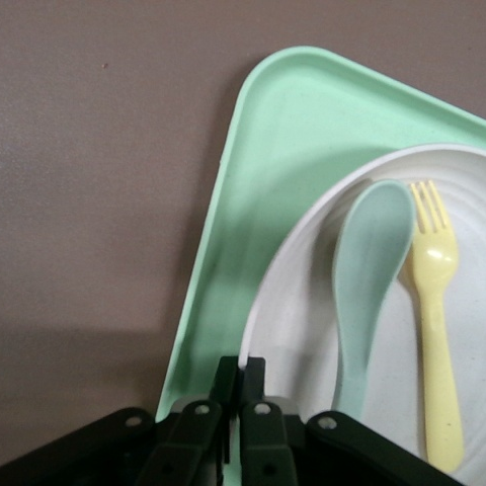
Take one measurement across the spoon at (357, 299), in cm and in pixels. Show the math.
True size ≈ 8.1 cm
Opposite edges: (338, 369), (391, 181)
Size in pixels = √((391 − 338)² + (369 − 181)²) = 195 px
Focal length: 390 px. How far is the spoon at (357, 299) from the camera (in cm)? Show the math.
Distance from the camera = focal length × true size / size in pixels = 390 × 8.1 / 195 = 16.2 cm
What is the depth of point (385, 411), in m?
0.188
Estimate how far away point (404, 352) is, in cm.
18.9
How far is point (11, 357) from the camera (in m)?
0.159
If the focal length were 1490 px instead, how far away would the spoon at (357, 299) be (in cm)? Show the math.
Distance from the camera = focal length × true size / size in pixels = 1490 × 8.1 / 195 = 61.9 cm
